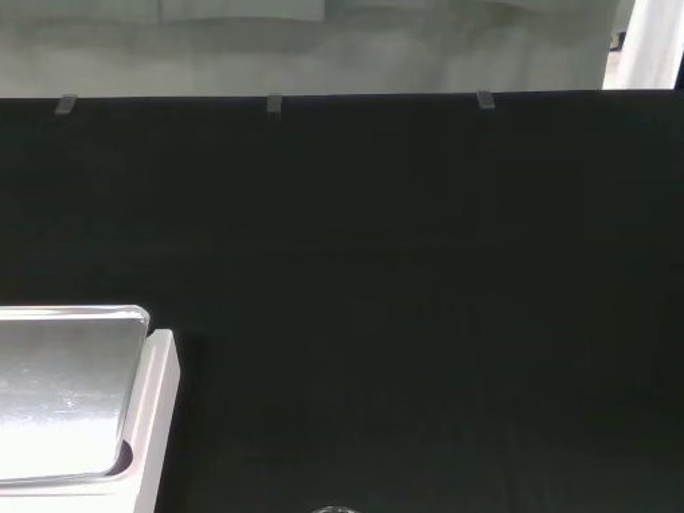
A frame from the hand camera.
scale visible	Yes
